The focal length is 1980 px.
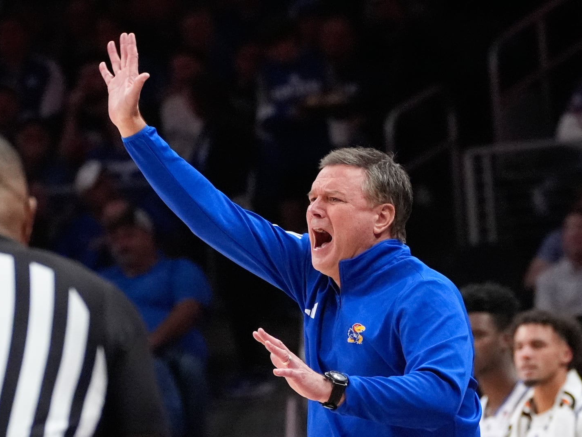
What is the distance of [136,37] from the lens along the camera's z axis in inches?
726

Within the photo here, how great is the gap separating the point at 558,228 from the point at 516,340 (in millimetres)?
5443

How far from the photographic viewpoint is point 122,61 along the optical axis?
7074mm

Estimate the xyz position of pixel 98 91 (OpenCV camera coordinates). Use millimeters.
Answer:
(-1689, -1117, 17433)

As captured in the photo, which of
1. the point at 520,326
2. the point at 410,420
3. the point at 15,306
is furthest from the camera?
the point at 520,326

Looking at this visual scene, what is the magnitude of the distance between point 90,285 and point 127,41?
2699 millimetres

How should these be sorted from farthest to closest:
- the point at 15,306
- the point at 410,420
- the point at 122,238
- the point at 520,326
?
1. the point at 122,238
2. the point at 520,326
3. the point at 410,420
4. the point at 15,306

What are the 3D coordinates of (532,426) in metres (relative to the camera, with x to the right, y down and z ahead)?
(1.15, 0.99, 9.42)

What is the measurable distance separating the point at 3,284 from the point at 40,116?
44.7ft

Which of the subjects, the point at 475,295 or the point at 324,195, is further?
the point at 475,295

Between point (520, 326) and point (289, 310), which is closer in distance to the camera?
point (520, 326)

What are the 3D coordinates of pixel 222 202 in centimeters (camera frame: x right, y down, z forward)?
(-25, -6, 708)

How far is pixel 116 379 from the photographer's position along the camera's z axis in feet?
14.6

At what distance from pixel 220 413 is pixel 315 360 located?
835 centimetres

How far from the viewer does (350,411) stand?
18.2 ft

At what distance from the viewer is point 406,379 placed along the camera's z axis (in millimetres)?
5568

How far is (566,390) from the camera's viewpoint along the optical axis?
9359mm

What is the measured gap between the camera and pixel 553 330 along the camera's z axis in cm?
963

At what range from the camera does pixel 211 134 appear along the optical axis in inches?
619

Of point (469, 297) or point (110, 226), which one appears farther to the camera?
point (110, 226)

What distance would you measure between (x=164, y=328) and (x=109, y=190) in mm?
2679

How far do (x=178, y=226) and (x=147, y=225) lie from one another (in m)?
1.77

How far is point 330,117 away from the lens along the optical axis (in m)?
15.4
